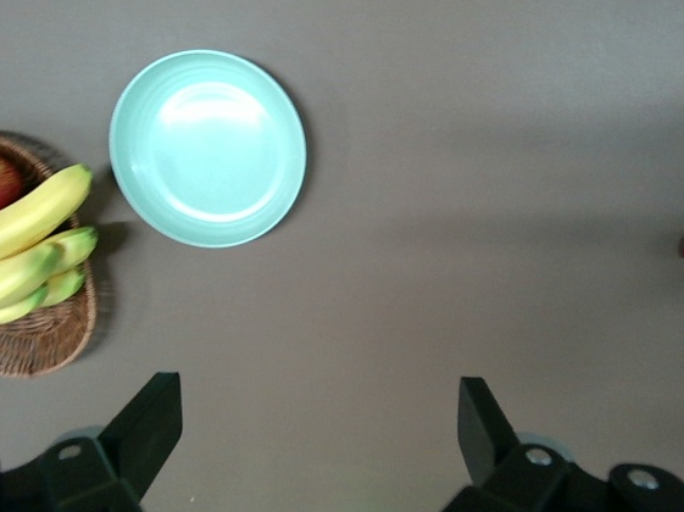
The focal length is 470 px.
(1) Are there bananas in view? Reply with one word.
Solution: Yes
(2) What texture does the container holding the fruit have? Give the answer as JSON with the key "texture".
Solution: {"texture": "woven"}
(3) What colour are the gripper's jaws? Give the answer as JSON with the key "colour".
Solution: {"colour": "black"}
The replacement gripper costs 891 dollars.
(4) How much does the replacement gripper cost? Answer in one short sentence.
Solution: The replacement gripper costs 891 dollars.
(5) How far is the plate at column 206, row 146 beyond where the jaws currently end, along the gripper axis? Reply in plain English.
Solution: 33.9 cm.
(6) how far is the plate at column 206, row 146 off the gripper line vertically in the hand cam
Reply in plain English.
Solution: I'd say 11.4 cm up.
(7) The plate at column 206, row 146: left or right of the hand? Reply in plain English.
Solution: Left for the plate at column 206, row 146.
